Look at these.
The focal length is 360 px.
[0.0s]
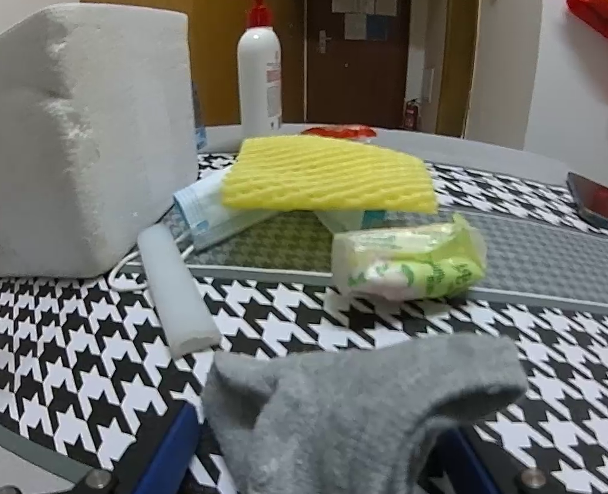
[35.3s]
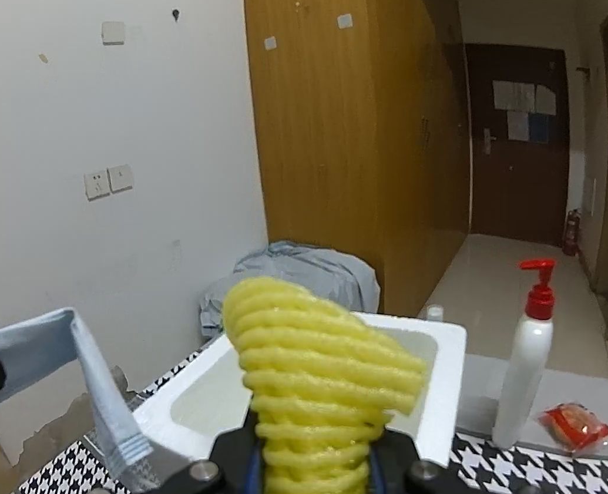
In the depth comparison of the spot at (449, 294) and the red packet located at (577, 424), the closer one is the red packet located at (577, 424).
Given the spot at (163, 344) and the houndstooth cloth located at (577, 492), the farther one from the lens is the spot at (163, 344).
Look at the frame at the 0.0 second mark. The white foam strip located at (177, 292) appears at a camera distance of 0.163m.
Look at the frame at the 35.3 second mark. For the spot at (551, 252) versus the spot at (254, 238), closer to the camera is the spot at (254, 238).
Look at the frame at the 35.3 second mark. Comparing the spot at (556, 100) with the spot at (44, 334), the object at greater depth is the spot at (556, 100).
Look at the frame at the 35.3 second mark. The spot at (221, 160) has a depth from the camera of 1.447m.
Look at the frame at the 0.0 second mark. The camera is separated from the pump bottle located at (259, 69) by 0.349m.
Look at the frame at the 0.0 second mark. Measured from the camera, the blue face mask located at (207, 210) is 0.207m away.
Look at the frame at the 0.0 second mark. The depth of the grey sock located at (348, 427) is 0.063m.
